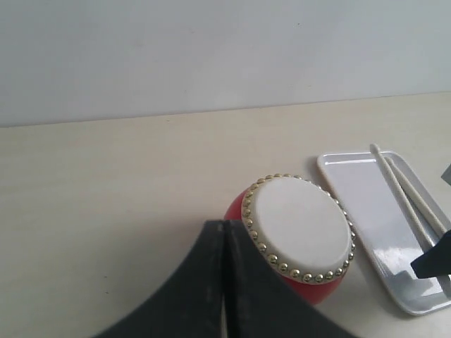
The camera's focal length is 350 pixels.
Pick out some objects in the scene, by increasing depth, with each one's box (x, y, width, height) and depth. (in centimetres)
red drum: [225, 174, 130, 130]; 34.2 cm
gray tray: [317, 151, 134, 164]; 58.1 cm

